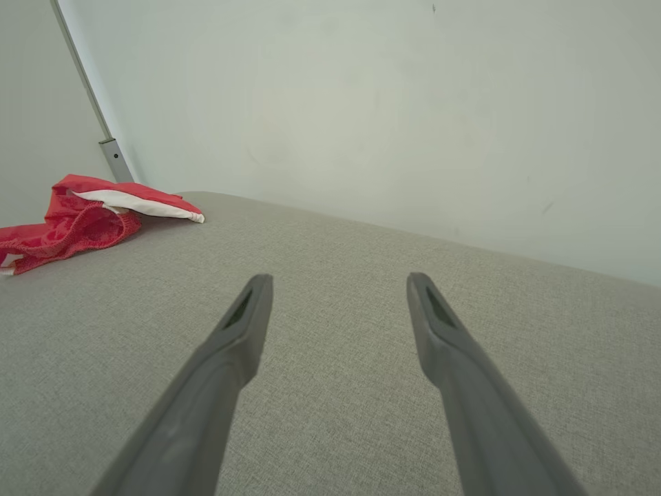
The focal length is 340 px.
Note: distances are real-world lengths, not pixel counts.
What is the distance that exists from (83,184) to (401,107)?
429mm

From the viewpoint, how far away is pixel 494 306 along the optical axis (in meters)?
0.28

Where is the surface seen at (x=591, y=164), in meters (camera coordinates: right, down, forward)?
(0.315, -0.100, 0.385)

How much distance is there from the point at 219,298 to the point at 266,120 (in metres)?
0.43

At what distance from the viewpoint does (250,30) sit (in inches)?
22.34

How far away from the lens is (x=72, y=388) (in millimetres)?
261

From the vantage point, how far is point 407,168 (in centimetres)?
52.6

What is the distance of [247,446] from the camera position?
20.4cm

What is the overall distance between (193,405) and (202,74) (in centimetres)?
74.9

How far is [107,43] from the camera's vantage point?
79.5cm

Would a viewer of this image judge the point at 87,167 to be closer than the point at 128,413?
No

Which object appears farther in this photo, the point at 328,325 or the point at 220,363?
the point at 328,325

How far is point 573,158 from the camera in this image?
15.50 inches

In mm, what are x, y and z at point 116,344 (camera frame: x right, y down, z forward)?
(-179, 80, 290)

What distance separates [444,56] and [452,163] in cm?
14.0

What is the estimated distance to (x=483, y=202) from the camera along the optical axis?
48.4cm

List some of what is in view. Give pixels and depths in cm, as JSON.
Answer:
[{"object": "grey cushion", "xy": [598, 358], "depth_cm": 22.3}, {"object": "crumpled red garment", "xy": [59, 226], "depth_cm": 44.1}, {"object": "wall", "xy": [393, 103], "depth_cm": 48.8}]
